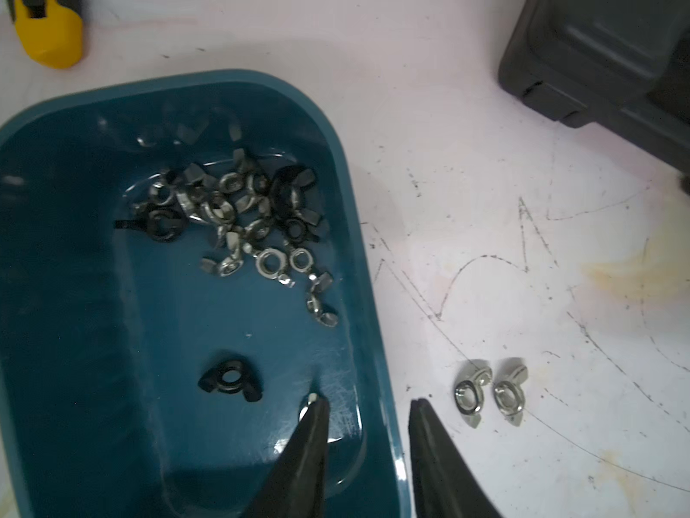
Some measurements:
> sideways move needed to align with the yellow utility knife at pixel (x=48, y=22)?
I'd say 18.6 centimetres to the left.
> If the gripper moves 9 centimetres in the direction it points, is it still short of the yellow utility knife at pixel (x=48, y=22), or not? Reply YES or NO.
YES
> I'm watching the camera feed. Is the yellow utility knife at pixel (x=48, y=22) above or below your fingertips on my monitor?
In the image, the yellow utility knife at pixel (x=48, y=22) is above the fingertips.
